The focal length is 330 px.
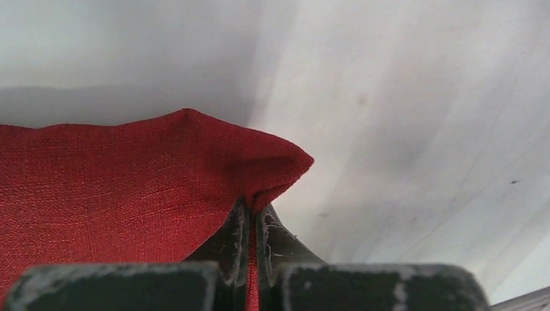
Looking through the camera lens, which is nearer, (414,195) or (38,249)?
(38,249)

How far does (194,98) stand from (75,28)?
0.045 meters

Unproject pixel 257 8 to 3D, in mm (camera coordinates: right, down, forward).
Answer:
(-7, -53, 119)

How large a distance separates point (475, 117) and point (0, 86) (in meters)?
0.236

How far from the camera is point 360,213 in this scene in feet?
0.717

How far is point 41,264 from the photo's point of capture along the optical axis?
0.133 meters

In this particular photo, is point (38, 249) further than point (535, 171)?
No

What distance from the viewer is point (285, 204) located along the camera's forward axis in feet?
0.606

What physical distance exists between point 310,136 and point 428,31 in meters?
0.072

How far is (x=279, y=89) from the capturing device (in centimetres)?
14.2

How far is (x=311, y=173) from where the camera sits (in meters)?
0.179

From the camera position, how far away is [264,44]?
0.420 feet

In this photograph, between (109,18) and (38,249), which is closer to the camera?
(109,18)

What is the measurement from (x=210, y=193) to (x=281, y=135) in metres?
0.042

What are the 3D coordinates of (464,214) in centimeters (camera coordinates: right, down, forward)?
(15.8, 5.0, 28.1)

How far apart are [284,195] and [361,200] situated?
5.9cm

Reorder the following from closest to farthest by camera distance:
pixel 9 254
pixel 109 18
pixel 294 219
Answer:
pixel 109 18 → pixel 9 254 → pixel 294 219

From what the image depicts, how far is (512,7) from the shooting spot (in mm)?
169

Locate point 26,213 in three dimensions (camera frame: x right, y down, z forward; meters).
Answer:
(-0.095, 0.022, 0.120)

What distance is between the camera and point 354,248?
0.242 meters

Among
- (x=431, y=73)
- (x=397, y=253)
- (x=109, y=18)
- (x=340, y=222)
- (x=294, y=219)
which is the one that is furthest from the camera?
(x=397, y=253)

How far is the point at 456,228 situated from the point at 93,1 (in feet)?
1.007

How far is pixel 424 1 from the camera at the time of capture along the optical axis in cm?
14.6
